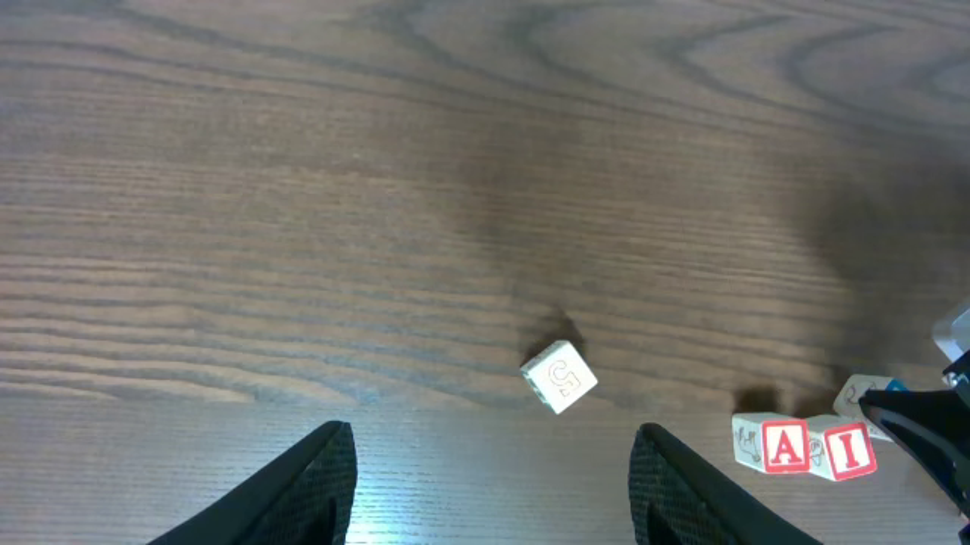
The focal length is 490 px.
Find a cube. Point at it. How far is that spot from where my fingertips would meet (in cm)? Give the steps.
Where the fingertips would meet: at (484, 447), depth: about 9.5 cm
Cube: at (840, 445), depth: about 29.4 cm
Forward = object depth - fingertip depth = 29.4 - 9.5 = 19.9 cm
Right of the fingertips: about 21.3 cm
Down from the fingertips: about 7.1 cm
Total distance = sqrt(forward^2 + right^2 + down^2) = sqrt(19.9^2 + 21.3^2 + 7.1^2) = 30.0 cm
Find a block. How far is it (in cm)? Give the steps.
Position in the image: (556, 373)
Edges: (542, 353), (576, 399)
Apparent size = sqrt((576 - 542)^2 + (399 - 353)^2) = 57 px
Real size: about 3.3 cm
Depth = focal length * real size / apparent size = 490 * 3.3 / 57 = 28.4 cm
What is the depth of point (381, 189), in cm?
31.4
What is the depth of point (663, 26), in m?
0.352
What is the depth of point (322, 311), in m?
0.300
